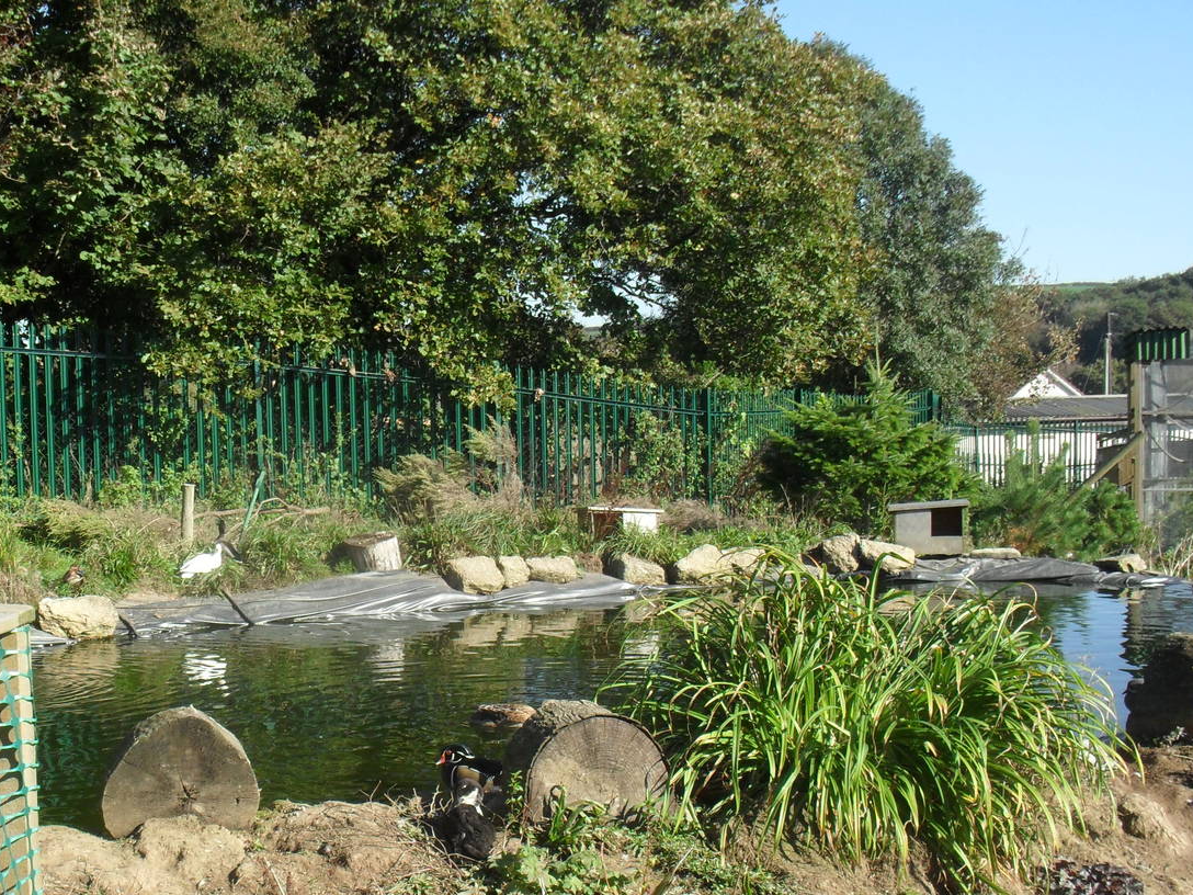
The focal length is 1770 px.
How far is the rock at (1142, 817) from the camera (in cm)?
600.0
